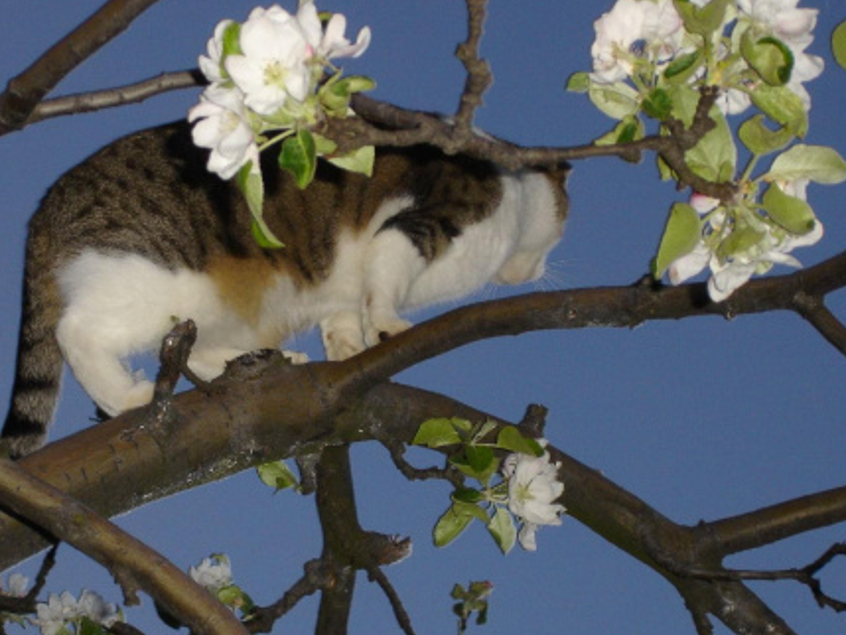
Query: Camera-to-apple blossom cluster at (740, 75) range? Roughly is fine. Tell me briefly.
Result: About 83 cm.
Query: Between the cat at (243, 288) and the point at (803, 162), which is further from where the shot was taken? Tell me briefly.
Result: The cat at (243, 288), it's more distant.
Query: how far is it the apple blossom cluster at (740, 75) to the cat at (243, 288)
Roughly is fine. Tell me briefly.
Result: Somewhere around 65 cm.
